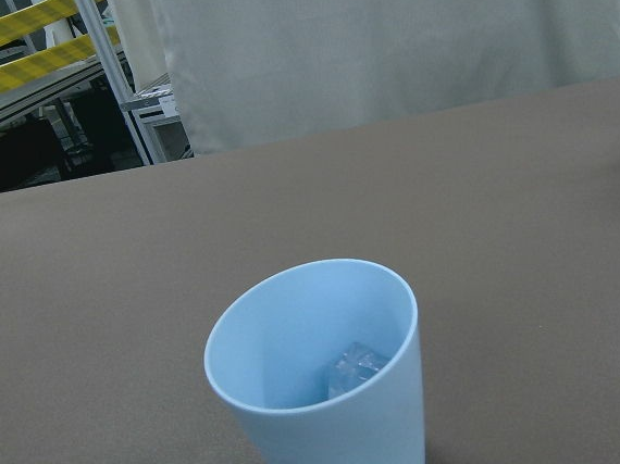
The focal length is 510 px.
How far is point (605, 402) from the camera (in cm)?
21.8
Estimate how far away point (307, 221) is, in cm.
42.2
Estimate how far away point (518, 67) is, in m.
1.115
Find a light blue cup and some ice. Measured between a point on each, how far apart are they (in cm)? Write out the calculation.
Light blue cup: pixel (274, 343), depth ≈ 21.2 cm
Ice: pixel (359, 363), depth ≈ 21.5 cm
Gap across the image ≈ 3.7 cm
Depth gap = 21.5 - 21.2 = 0.3 cm
Distance = √(gap across the image² + depth gap²) = √(3.7² + 0.3²) = 3.7 cm
